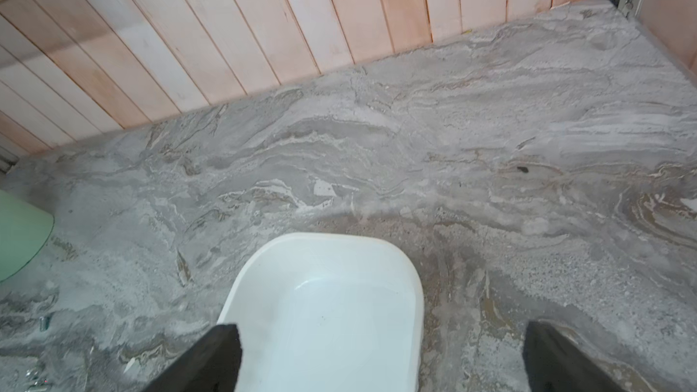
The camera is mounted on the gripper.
if the hand moves 10 cm straight ahead, does it still fall short of the box at (330, 322)
Answer in JSON.
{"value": true}
Should the TCP slide left or right to align with the box at (330, 322)? Answer in JSON.
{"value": "left"}
